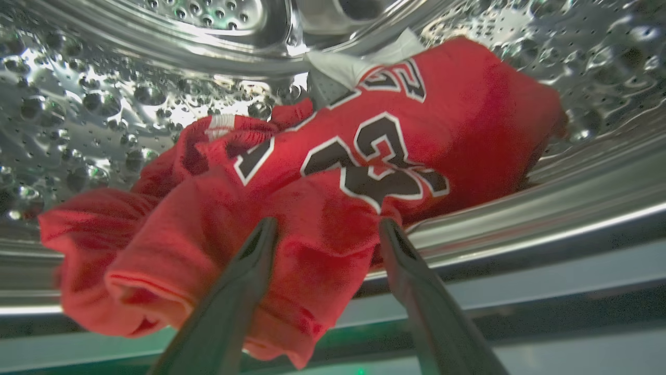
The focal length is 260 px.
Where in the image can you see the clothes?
(364, 145)

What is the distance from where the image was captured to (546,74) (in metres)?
0.207

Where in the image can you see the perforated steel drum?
[104,103]
